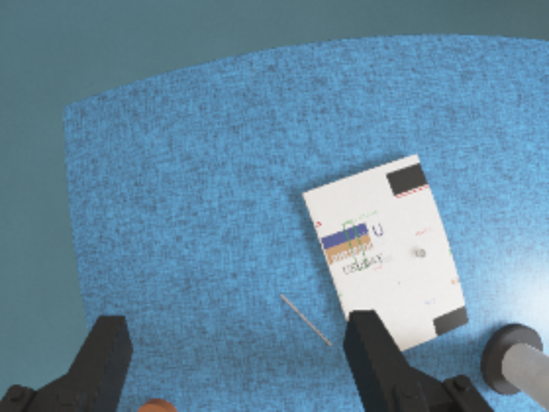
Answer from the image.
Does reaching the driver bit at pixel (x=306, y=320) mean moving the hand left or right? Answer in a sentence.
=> Relative to the gripper, the driver bit at pixel (x=306, y=320) is on the right.
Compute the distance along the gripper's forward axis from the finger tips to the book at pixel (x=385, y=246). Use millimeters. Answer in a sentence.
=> Along the tool axis, the book at pixel (x=385, y=246) sits beyond the tool tip by 240 millimeters.
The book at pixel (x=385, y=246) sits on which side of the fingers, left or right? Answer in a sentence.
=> To reach the book at pixel (x=385, y=246), the hand has to go right.
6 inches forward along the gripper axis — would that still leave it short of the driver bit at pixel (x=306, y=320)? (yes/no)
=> yes
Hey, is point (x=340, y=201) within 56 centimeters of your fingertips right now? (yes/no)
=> yes
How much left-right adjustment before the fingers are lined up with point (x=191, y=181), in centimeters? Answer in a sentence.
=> Compared with the fingertips, point (x=191, y=181) sits off to the side by 4.9 centimeters left.
